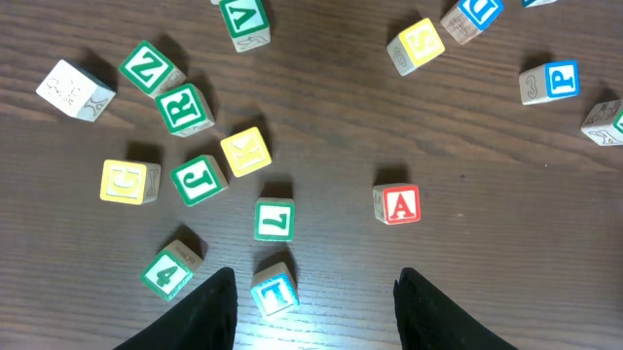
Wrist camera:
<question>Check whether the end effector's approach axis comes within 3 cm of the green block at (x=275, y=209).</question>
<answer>no</answer>
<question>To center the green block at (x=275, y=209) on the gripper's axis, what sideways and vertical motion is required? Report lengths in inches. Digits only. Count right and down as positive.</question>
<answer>(-1.1, 2.3)</answer>
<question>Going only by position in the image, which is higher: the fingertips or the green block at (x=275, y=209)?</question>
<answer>the green block at (x=275, y=209)</answer>
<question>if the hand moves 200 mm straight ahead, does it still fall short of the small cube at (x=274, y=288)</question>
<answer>no</answer>
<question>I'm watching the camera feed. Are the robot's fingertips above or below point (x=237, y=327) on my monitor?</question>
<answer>above</answer>
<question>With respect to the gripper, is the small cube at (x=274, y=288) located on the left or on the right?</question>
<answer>left</answer>
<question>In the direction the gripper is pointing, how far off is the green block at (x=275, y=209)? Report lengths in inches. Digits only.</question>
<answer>5.3</answer>
